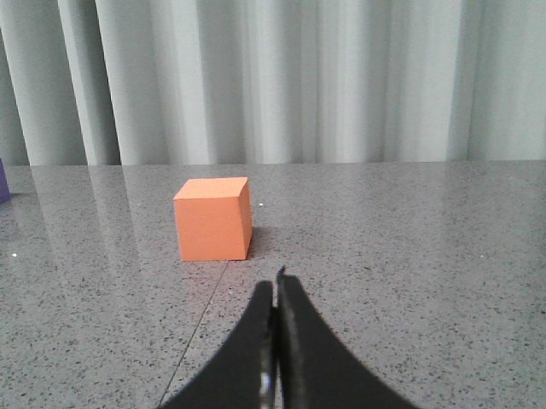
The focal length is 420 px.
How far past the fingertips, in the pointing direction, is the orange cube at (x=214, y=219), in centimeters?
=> Roughly 24.4 centimeters.
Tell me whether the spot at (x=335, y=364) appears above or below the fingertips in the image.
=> Below.
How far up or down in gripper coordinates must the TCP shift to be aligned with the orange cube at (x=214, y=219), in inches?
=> Down 3.2 inches.
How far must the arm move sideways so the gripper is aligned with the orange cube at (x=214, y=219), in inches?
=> Left 2.1 inches.
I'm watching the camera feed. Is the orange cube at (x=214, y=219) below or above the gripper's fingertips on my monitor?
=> Above.
